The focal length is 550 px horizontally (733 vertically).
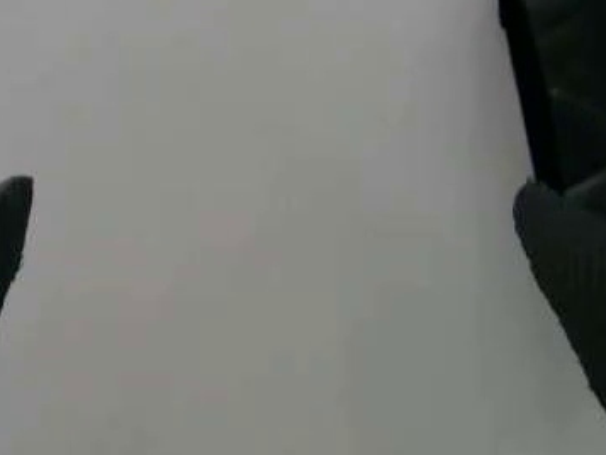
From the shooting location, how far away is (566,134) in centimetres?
48.2

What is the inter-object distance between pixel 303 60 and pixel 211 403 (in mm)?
255

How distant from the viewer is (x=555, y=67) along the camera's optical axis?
18.74 inches

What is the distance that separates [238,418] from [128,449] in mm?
111

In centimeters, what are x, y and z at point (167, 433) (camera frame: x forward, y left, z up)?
(52.6, 13.2, -15.0)

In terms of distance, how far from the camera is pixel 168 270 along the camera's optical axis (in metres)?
0.511

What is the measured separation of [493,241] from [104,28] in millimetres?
383

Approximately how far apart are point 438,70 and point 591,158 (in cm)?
13.2

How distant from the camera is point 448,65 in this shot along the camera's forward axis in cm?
50.7

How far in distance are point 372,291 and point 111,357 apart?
0.252 meters

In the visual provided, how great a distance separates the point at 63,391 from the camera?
517mm

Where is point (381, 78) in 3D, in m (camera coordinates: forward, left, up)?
(0.504, -0.068, 0.099)

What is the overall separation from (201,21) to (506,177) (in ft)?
0.962

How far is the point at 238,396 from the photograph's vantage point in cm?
52.6

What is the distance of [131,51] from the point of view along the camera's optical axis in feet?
1.602

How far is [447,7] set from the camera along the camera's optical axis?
50.1 centimetres

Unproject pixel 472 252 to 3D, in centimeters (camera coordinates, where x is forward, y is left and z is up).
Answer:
(52.5, -15.0, -1.6)

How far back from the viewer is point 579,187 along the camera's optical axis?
0.488 meters
